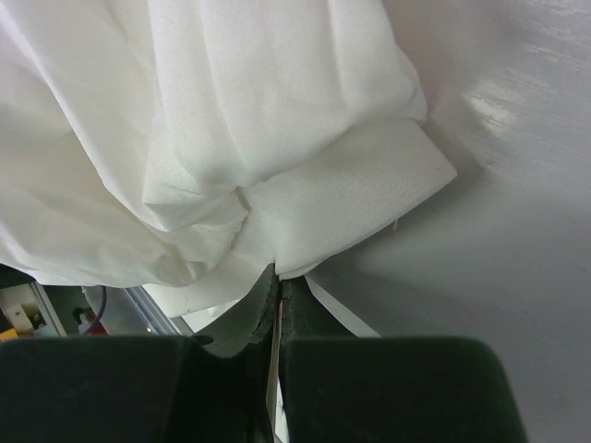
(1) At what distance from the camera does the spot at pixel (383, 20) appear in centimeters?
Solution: 6.9
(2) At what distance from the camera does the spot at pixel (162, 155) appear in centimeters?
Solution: 10.0
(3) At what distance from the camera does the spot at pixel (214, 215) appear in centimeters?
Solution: 12.0
